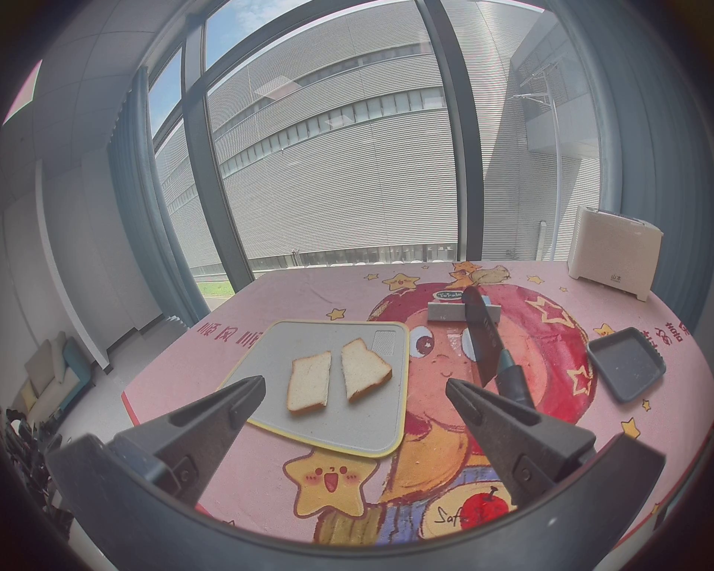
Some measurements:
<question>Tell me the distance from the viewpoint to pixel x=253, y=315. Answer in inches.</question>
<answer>16.3in.</answer>
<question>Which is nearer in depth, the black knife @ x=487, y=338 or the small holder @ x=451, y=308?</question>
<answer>The black knife.</answer>
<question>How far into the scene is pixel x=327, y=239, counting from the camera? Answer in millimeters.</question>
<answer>1050mm.</answer>
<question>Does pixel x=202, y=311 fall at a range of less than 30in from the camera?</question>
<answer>No.</answer>
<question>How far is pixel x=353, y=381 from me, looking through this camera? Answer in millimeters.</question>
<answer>207mm.</answer>
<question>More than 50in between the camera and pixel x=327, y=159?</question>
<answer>No.</answer>
